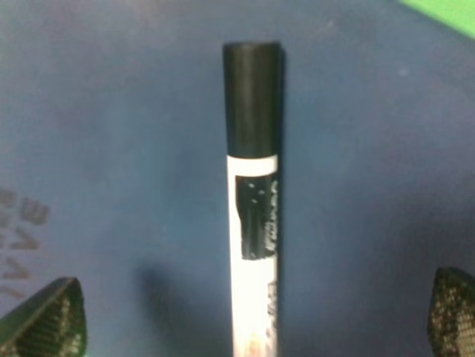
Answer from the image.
[request] Determine how far the end effector tips are from the pen seen at (252, 193). Round it.
[reply] It's 0.03 m.
